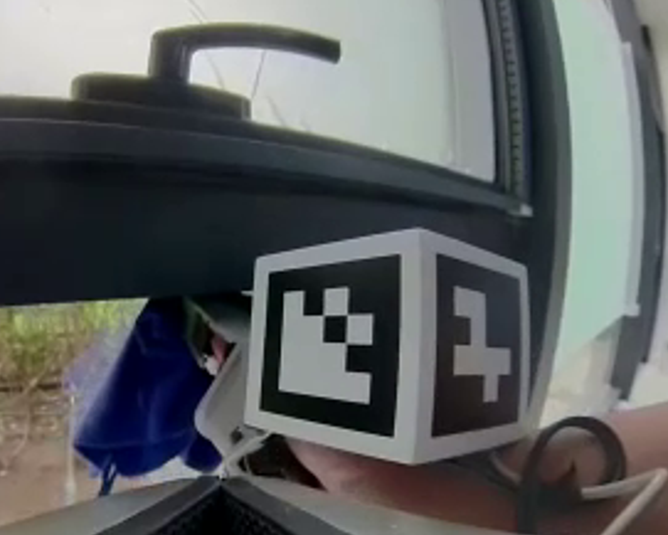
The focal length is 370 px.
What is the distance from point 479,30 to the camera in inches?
17.48

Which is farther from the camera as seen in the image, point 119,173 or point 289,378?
point 119,173

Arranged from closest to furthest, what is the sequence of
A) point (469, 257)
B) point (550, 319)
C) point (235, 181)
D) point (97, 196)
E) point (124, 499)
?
point (124, 499), point (469, 257), point (97, 196), point (235, 181), point (550, 319)

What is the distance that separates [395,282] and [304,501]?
64 mm

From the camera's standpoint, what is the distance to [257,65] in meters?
0.281

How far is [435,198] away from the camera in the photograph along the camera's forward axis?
1.111 ft

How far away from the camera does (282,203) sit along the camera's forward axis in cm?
23.7

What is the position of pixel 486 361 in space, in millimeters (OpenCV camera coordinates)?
(48, 28, 116)

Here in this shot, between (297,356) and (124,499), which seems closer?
(124,499)

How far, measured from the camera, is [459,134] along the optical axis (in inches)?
18.92

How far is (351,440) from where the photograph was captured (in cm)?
10.1

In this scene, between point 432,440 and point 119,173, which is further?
point 119,173

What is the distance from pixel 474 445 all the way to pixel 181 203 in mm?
174

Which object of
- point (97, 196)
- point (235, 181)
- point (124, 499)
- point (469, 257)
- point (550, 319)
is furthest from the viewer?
point (550, 319)

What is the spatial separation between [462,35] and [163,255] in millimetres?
482

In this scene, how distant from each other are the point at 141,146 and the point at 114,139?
1.4cm

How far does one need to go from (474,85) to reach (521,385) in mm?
439

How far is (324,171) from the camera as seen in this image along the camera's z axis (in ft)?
0.808

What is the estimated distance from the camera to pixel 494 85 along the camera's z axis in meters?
0.442

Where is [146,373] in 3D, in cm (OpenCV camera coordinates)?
(-13.3, 7.9, 24.0)

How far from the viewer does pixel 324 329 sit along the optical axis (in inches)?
4.46

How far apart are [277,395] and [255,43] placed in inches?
8.60

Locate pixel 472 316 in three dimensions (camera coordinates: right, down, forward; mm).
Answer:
(41, 14, 113)
